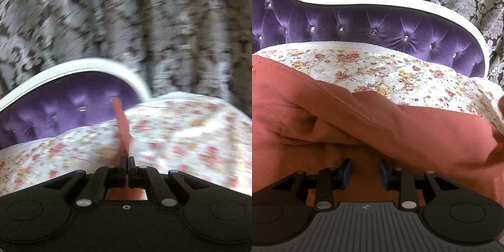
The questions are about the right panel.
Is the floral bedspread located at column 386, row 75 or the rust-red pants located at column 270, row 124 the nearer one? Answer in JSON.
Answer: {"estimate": "rust-red pants"}
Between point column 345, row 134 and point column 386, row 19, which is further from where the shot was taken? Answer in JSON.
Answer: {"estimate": "point column 386, row 19"}
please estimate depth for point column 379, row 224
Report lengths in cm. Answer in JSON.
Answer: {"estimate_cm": 4.9}
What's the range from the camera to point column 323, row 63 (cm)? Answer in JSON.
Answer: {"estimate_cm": 27.4}
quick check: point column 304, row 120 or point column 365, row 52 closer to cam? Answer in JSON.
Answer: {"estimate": "point column 304, row 120"}
